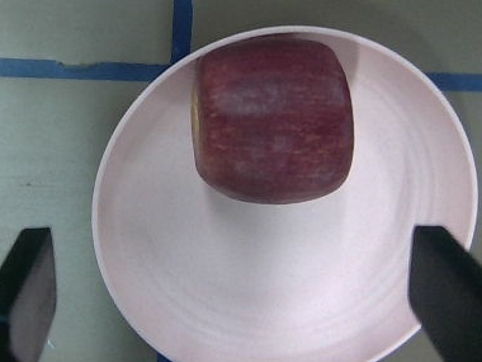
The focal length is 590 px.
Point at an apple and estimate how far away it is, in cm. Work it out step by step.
Pixel: (273, 121)
Edge pixels: (268, 35), (276, 204)
Size in pixels = sqrt((276 - 268)^2 + (204 - 35)^2) = 169 px
Actual size: about 7.3 cm
Distance from the camera = focal length * actual size / size in pixels = 590 * 7.3 / 169 = 25.5 cm
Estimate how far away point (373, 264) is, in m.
0.33
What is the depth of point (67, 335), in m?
0.34
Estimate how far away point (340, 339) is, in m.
0.33
